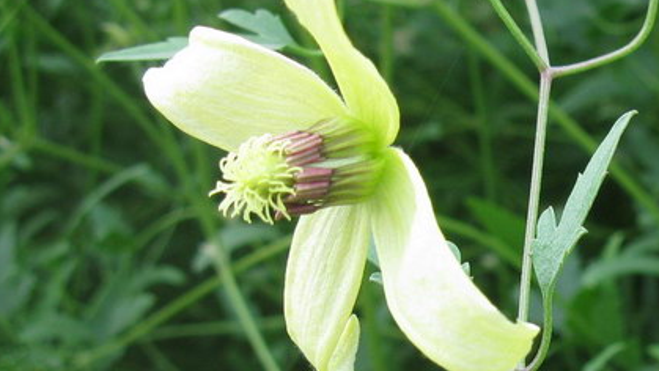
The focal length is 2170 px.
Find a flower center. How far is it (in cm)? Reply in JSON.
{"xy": [298, 173], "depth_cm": 20.6}
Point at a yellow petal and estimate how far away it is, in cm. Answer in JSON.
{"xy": [321, 11], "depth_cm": 19.5}
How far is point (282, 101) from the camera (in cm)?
21.2
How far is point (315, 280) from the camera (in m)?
0.21
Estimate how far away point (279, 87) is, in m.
0.21
